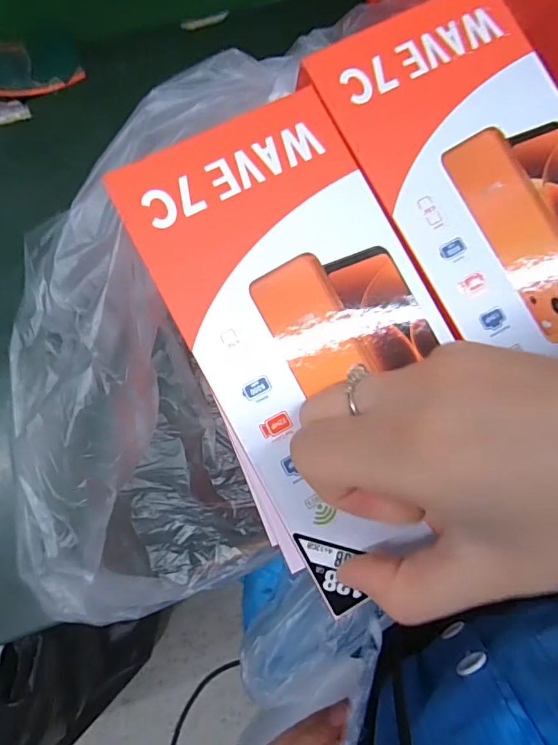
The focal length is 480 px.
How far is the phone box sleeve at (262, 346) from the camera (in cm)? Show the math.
Endpoints: (208, 132), (426, 537)
Physical size ≈ 17.0 cm
Size in pixels = √((426 - 208)² + (537 - 132)²) = 460 px
Depth = focal length · physical size / size in pixels = 480 · 17.0 / 460 = 17.7 cm
